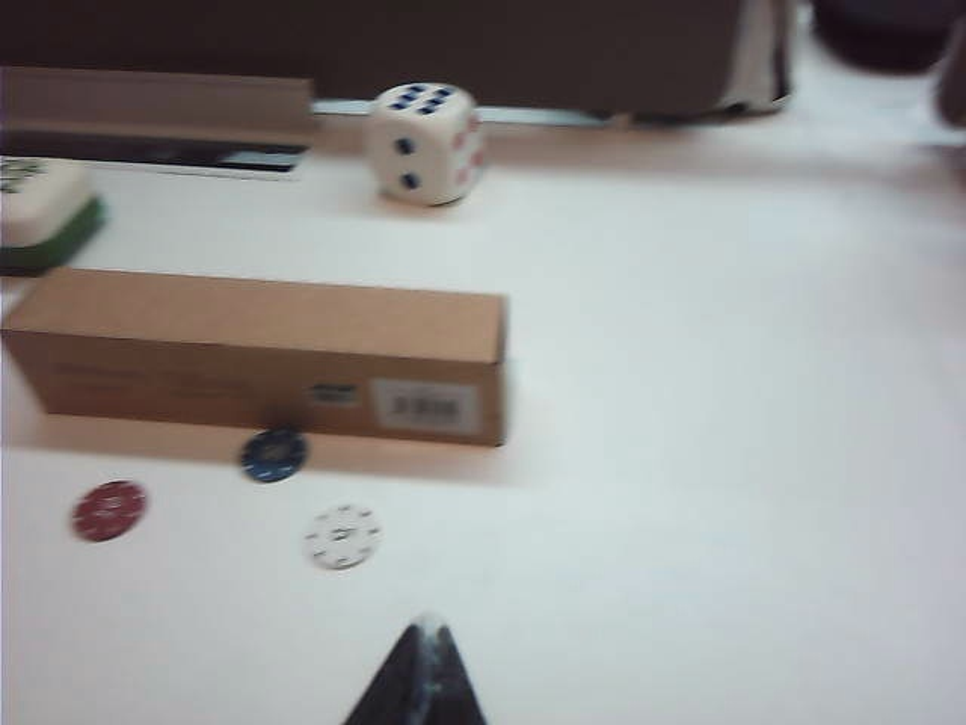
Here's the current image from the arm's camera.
Quick one: is the red chip at [112, 506] under 6 cm wide? (yes/no)
Answer:
Yes
Calculate the distance from the box at [323, 358] to the red chip at [112, 506]. I need it in cm.
Answer:
14.1
